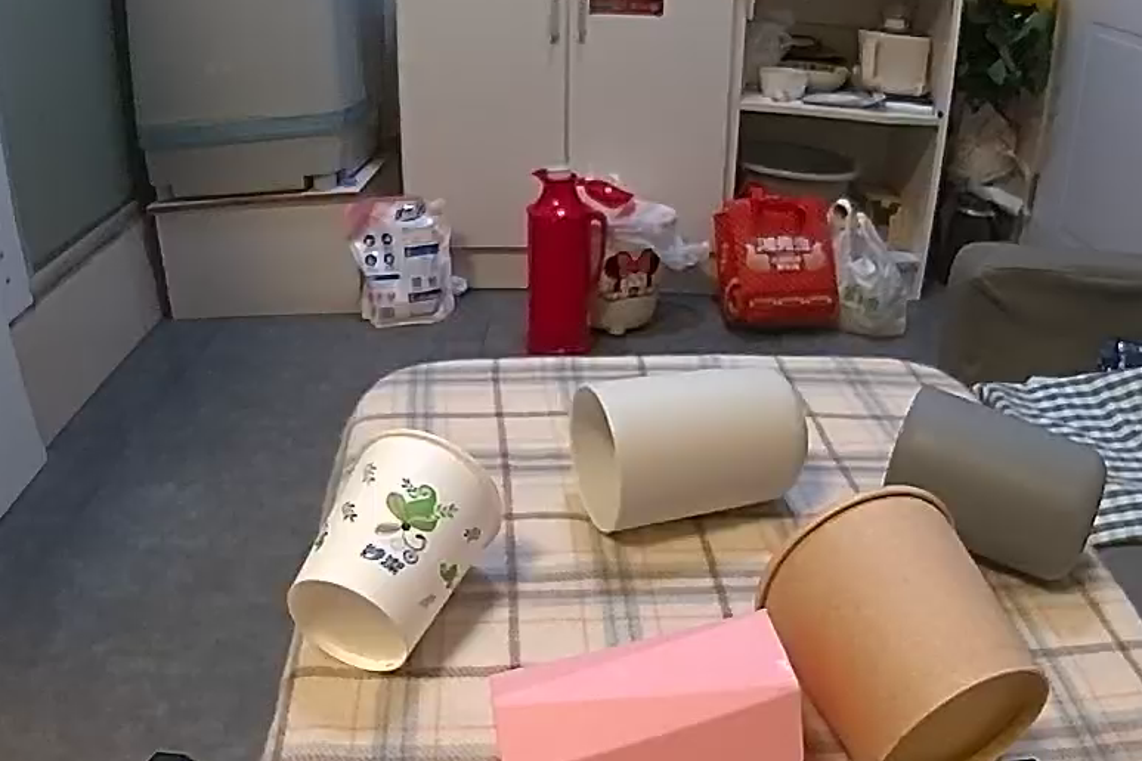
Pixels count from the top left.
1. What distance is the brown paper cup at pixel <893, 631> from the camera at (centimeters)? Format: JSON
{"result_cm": 29.8}
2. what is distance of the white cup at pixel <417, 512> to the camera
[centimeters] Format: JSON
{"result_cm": 35.9}
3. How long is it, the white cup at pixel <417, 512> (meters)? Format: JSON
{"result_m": 0.101}
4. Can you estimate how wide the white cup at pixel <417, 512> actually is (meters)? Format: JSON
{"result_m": 0.059}
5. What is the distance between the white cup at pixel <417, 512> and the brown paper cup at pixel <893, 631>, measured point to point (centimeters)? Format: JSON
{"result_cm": 18.8}
